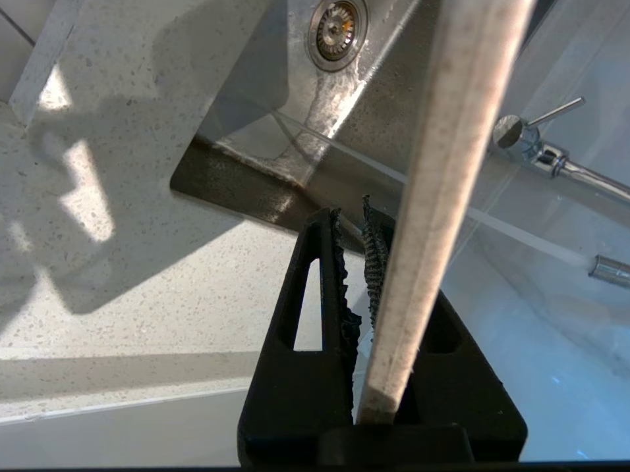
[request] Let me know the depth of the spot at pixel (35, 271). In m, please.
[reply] 0.287 m
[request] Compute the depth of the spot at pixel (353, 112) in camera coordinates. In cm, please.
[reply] 70.7 cm
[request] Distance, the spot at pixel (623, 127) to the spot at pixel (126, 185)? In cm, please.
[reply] 64.7 cm
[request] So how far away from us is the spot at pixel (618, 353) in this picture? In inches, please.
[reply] 21.9 in
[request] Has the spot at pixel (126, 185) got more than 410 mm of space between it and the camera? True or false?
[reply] False
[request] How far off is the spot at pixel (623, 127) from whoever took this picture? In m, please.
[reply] 0.591 m
